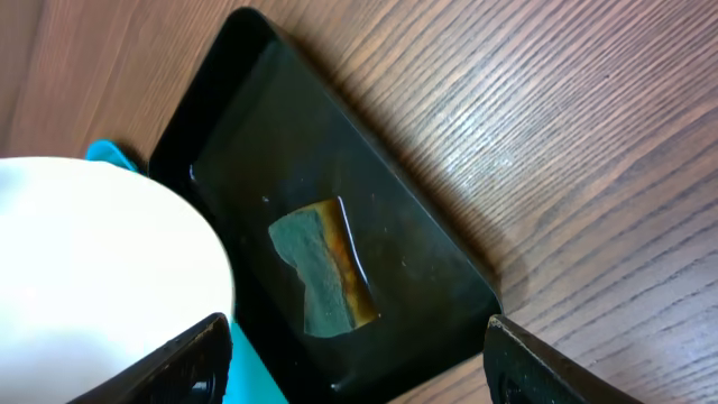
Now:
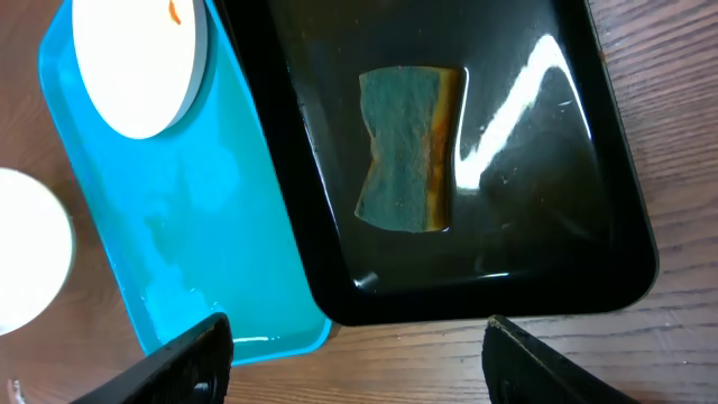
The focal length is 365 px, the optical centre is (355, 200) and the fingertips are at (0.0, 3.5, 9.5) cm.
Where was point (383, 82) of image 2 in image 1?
[284, 229]
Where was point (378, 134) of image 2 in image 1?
[298, 265]
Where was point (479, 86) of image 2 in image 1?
[351, 204]
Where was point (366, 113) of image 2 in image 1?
[283, 254]
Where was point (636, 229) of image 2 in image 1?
[489, 276]
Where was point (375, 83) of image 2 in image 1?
[279, 231]
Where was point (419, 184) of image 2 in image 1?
[338, 292]
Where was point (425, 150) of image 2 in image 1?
[332, 265]
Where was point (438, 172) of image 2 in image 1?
[349, 277]
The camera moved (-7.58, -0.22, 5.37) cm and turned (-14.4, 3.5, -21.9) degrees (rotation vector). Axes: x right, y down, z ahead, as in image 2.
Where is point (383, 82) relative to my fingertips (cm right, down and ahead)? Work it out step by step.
Same point in image 1: (284, 229)
Lens distortion: small
Corrected for the turn = (284, 229) rotated by (14.4, -3.5, 21.9) degrees = (271, 104)
Disparity in x = 271 - 383 = -112 px
Pixels from centre = 271 - 355 = -84 px
Depth = (focal length * move right - pixels from centre * move ahead) / disparity = (365 * (-7.58) - (-84) * 5.37) / (-112) = (-2766.7 - (-451.08)) / (-112) = -2315.62 / (-112) = 20.7 cm
Right of the camera = (x - centre x) * depth / focal length = (383 - 355) * 20.7 / 365 = 1.6 cm
Down from the camera = (y - centre y) * depth / focal length = (82 - 200) * 20.7 / 365 = -6.7 cm
Offset = (right, down, depth) - fingertips = (1.6, -6.7, 20.7) - (0.0, 3.5, 9.5) = (1.6, -10.2, 11.2) cm
Between the fingers? no
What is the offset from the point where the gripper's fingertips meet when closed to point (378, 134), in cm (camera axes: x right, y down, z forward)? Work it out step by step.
Same point in image 1: (298, 265)
Lens distortion: small
Corrected for the turn = (298, 265) rotated by (14.4, -3.5, 21.9) degrees = (273, 145)
Disparity in x = 273 - 378 = -105 px
Pixels from centre = 273 - 355 = -82 px
Depth = (focal length * move right - pixels from centre * move ahead) / disparity = (365 * (-7.58) - (-82) * 5.37) / (-105) = (-2766.7 - (-440.34)) / (-105) = -2326.36 / (-105) = 22.2 cm
Right of the camera = (x - centre x) * depth / focal length = (378 - 355) * 22.2 / 365 = 1.4 cm
Down from the camera = (y - centre y) * depth / focal length = (134 - 200) * 22.2 / 365 = -4.0 cm
Offset = (right, down, depth) - fingertips = (1.4, -4.0, 22.2) - (0.0, 3.5, 9.5) = (1.4, -7.5, 12.7) cm
Between the fingers? no
